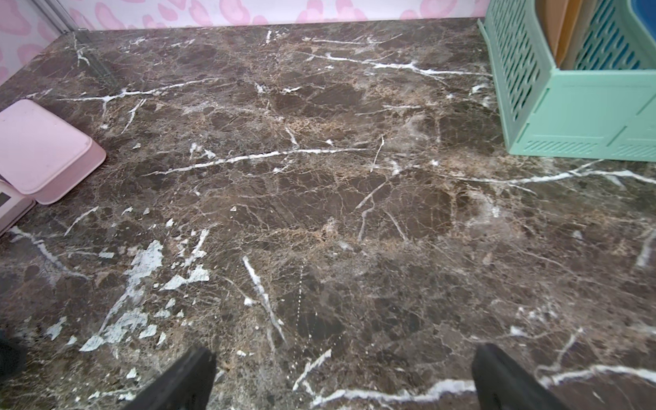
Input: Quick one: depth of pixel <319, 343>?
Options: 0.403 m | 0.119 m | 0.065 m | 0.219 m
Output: 0.219 m
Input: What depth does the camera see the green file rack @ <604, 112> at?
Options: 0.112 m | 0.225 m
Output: 0.225 m
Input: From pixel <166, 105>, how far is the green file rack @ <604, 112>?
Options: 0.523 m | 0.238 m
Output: 0.523 m
